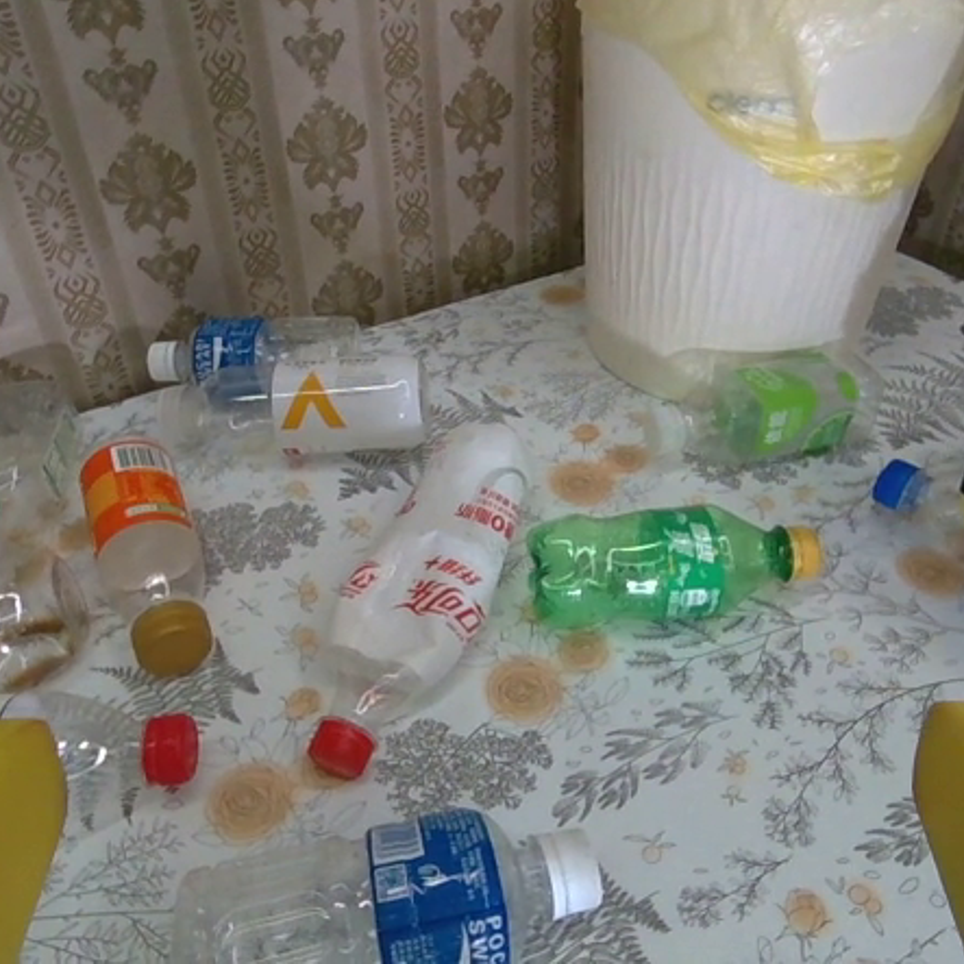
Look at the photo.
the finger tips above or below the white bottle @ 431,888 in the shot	above
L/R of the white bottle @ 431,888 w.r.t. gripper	left
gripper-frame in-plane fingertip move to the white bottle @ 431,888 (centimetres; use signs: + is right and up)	(-1.5, -20.7)
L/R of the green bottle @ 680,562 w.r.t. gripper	right
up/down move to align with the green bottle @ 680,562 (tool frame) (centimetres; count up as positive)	-18.0
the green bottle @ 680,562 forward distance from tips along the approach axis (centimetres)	30.5
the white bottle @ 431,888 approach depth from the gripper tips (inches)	5.3
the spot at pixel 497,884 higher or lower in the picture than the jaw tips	lower
